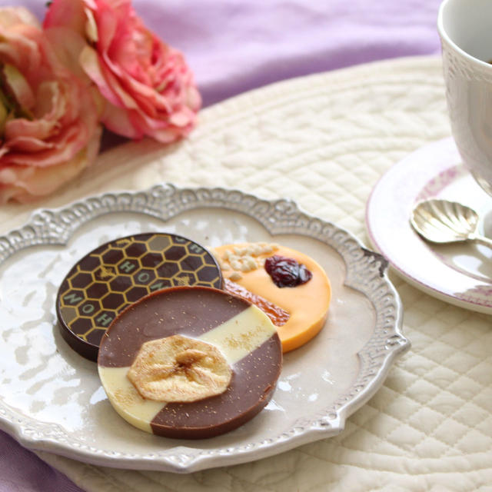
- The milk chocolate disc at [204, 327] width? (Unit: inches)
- Around 2.2 inches, I'd say.
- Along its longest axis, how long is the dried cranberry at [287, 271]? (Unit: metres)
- Looks like 0.016 metres.
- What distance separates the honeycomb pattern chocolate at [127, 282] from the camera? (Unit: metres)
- Roughly 0.357 metres.
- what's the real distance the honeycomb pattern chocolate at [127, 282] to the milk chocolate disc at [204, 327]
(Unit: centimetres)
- About 4.0 centimetres apart.
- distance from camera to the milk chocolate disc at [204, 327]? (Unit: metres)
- It's roughly 0.330 metres from the lens.
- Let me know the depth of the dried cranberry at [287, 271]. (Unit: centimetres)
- Roughly 35.6 centimetres from the viewpoint.
